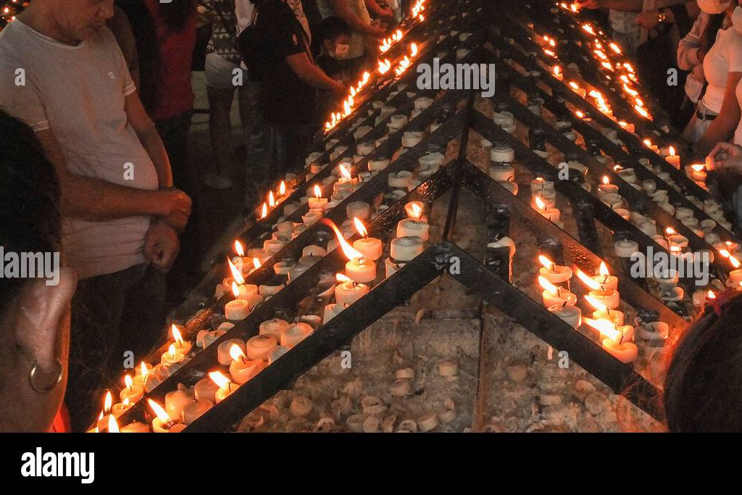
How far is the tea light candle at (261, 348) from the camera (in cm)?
182.3
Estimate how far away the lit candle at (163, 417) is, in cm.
174.2
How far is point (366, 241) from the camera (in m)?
1.942
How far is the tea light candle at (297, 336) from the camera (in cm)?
182.0
